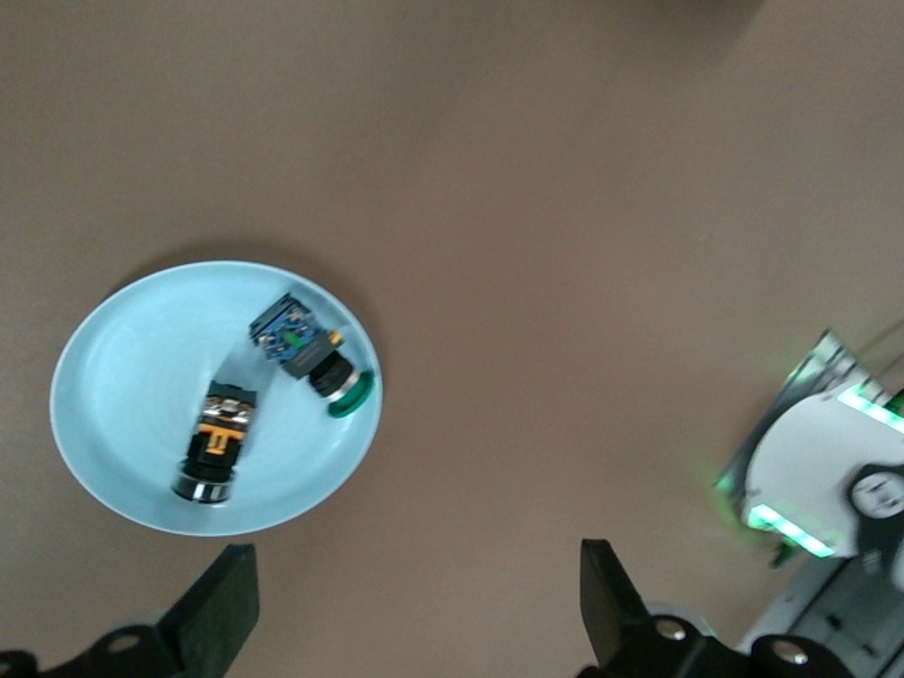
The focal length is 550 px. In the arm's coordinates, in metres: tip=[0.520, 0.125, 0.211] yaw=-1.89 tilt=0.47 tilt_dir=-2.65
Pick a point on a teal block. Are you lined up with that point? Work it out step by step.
Teal block: at (310, 352)
Going straight down, the gripper lands at: (329, 335)
Error right in the image ≈ -0.013 m
Error up in the image ≈ -0.008 m
Image right, in the arm's axes = (cos(yaw), sin(yaw)) = (cos(-1.89), sin(-1.89)) = (-0.314, -0.949)
Image up, in the arm's axes = (-sin(yaw), cos(yaw)) = (0.949, -0.314)
Move = error right × image right + error up × image up = -0.013 × (-0.314, -0.949) + (-0.008) × (0.949, -0.314) = (-0.004, 0.015) m
Goal = tip + move = (0.520, 0.125) + (-0.004, 0.015) = (0.516, 0.140) m
Length of the move = √((-0.004)² + 0.015²) = 0.016 m
Lined up (within 0.02 m)? 0.016 < 0.02, so yes
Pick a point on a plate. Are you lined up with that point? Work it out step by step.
Plate: at (129, 373)
Going straight down, the gripper lands at: (329, 335)
Error right in the image ≈ -0.115 m
Error up in the image ≈ -0.015 m
Image right, in the arm's axes = (cos(yaw), sin(yaw)) = (cos(-1.89), sin(-1.89)) = (-0.314, -0.949)
Image up, in the arm's axes = (-sin(yaw), cos(yaw)) = (0.949, -0.314)
Move = error right × image right + error up × image up = -0.115 × (-0.314, -0.949) + (-0.015) × (0.949, -0.314) = (0.022, 0.114) m
Goal = tip + move = (0.520, 0.125) + (0.022, 0.114) = (0.542, 0.239) m
Length of the move = √(0.022² + 0.114²) = 0.116 m
Lined up (within 0.02 m)? 0.116 ≥ 0.02, so no
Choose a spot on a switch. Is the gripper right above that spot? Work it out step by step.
Switch: at (216, 442)
Going straight down, the gripper lands at: (329, 335)
Error right in the image ≈ -0.074 m
Error up in the image ≈ -0.058 m
Image right, in the arm's axes = (cos(yaw), sin(yaw)) = (cos(-1.89), sin(-1.89)) = (-0.314, -0.949)
Image up, in the arm's axes = (-sin(yaw), cos(yaw)) = (0.949, -0.314)
Move = error right × image right + error up × image up = -0.074 × (-0.314, -0.949) + (-0.058) × (0.949, -0.314) = (-0.032, 0.088) m
Goal = tip + move = (0.520, 0.125) + (-0.032, 0.088) = (0.488, 0.213) m
Length of the move = √((-0.032)² + 0.088²) = 0.094 m
Lined up (within 0.02 m)? 0.094 ≥ 0.02, so no
